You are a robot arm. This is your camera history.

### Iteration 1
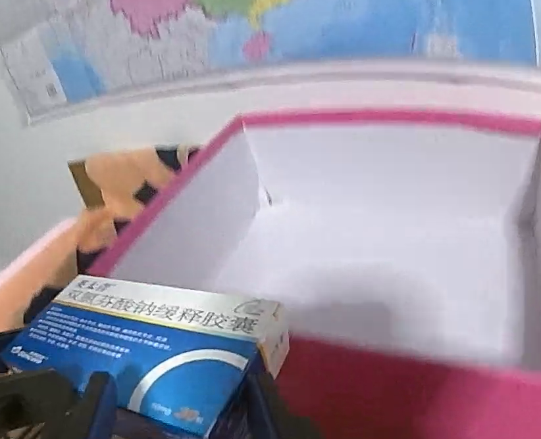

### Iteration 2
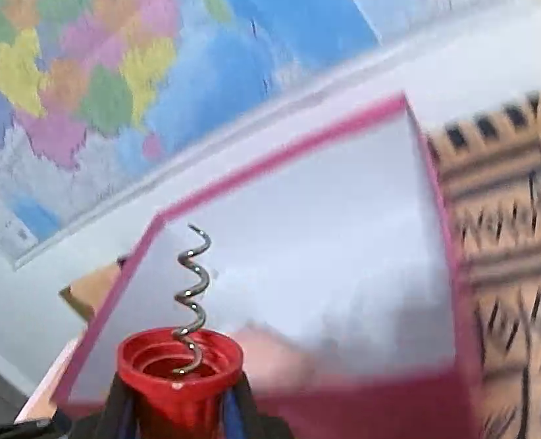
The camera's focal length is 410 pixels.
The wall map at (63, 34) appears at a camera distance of 38.0cm.
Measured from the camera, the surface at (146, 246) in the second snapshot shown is 40.9cm away.
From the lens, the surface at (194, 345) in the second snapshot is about 11.3cm away.
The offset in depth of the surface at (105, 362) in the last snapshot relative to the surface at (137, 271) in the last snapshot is -7.0cm.
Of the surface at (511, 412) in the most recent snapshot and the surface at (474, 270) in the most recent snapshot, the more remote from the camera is the surface at (474, 270) in the most recent snapshot.
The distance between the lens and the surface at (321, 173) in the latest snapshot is 36.4cm.
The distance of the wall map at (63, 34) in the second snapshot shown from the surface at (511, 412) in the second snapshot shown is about 51.8cm.
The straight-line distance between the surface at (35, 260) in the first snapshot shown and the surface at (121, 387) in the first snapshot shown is 43.9cm.
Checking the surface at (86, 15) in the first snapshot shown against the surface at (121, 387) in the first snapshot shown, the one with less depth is the surface at (121, 387) in the first snapshot shown.
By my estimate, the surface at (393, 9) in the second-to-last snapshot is 31.8cm from the camera.
